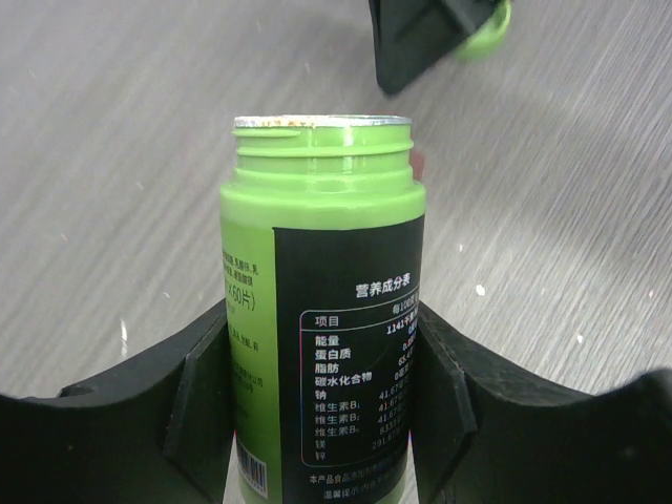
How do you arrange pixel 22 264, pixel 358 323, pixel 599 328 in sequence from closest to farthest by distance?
pixel 358 323 → pixel 599 328 → pixel 22 264

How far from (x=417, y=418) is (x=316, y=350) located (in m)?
0.039

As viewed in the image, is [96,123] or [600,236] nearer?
[600,236]

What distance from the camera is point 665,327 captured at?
0.858ft

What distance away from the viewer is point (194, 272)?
314 mm

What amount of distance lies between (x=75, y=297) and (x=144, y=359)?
0.276m

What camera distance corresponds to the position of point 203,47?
14.14 inches

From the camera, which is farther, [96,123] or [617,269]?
[96,123]

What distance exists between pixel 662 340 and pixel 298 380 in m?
0.253

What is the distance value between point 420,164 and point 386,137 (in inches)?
8.57

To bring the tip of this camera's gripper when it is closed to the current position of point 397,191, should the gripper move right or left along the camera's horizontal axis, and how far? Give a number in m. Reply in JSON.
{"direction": "right", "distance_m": 0.019}

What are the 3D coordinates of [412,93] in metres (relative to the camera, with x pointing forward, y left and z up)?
(0.321, -0.054, 0.112)

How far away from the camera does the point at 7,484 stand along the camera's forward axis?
4.3 centimetres

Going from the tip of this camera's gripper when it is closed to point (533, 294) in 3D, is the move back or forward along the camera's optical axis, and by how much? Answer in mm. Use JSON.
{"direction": "forward", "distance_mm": 128}

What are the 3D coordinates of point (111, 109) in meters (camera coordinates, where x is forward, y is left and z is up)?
(0.358, 0.179, 0.114)

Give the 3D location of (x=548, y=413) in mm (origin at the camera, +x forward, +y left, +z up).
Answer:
(49, -23, -17)

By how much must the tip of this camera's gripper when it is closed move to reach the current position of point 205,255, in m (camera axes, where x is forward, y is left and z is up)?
(0.167, 0.086, 0.016)

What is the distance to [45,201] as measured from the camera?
0.347m

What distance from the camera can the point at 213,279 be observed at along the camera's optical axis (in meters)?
0.311

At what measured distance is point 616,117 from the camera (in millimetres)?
295

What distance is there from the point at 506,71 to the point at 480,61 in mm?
20

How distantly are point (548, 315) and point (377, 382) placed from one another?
0.206 meters

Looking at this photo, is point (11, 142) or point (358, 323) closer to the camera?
point (358, 323)

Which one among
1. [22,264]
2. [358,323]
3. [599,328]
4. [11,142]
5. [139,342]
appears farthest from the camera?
[11,142]

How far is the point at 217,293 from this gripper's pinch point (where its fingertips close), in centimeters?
17.6

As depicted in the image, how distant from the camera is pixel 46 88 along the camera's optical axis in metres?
0.374

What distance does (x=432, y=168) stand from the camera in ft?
1.005
